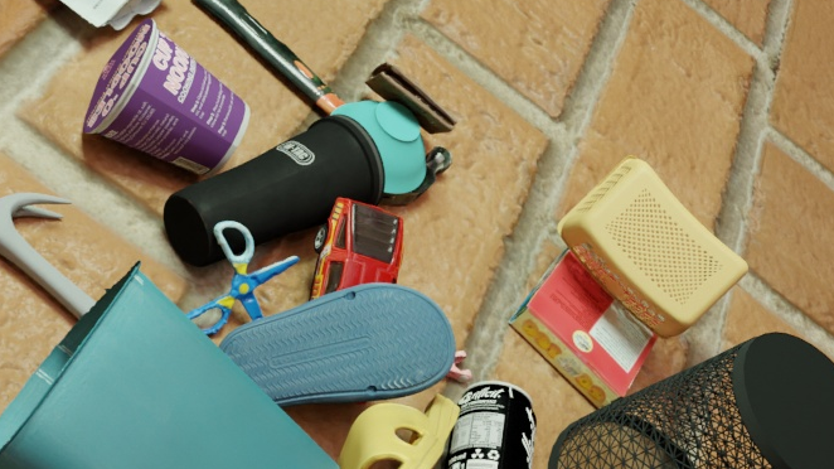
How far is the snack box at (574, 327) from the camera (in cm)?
128.4
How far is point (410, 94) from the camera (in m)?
1.239
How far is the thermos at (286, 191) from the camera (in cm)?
111.4
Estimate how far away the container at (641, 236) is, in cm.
128.1
